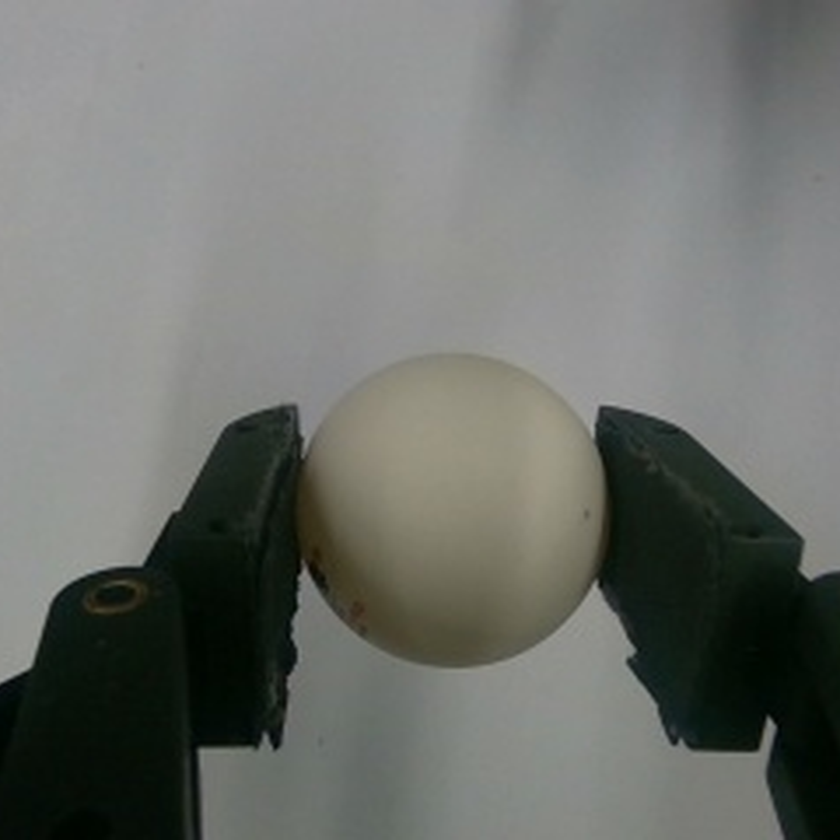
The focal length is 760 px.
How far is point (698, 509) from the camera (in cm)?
6.9
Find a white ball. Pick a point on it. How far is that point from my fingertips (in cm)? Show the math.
Where the fingertips would meet: pixel (446, 470), depth: about 11.4 cm
White ball: pixel (449, 477), depth: about 7.7 cm
Forward = object depth - fingertip depth = 7.7 - 11.4 = -3.7 cm
Right of the fingertips: about -0.3 cm
Down from the fingertips: about -0.2 cm
Straight-line distance = sqrt(forward^2 + right^2 + down^2) = sqrt((-3.7)^2 + (-0.3)^2 + (-0.2)^2) = 3.7 cm
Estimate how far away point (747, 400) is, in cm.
23.0
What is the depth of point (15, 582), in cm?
27.6
